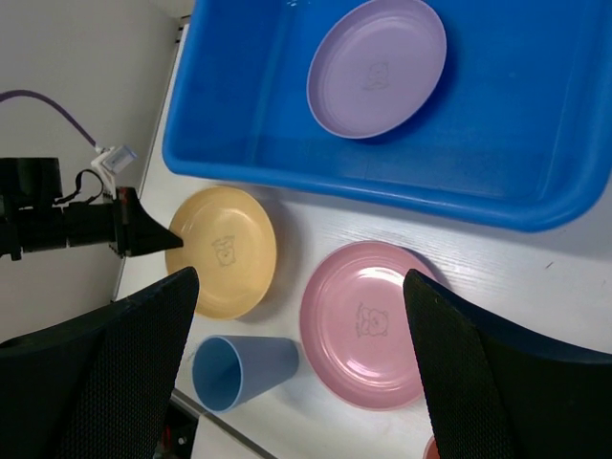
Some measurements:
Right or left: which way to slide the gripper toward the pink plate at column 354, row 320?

right

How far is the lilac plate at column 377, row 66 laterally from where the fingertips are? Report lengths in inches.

right 3.5 inches

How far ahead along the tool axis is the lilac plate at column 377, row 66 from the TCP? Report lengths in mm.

416 millimeters

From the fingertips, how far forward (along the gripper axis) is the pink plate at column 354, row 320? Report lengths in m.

0.138 meters

